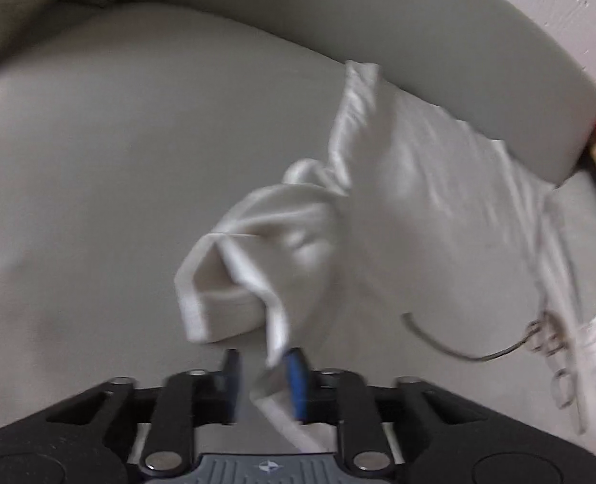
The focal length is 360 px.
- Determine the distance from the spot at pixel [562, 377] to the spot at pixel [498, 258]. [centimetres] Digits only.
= 13.7
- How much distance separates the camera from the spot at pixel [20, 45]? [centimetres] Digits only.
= 29.1
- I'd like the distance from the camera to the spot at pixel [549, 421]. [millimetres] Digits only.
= 209
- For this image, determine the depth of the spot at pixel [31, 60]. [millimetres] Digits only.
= 276
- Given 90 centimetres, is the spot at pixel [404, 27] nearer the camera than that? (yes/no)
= Yes
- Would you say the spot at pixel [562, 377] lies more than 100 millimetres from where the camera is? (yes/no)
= Yes
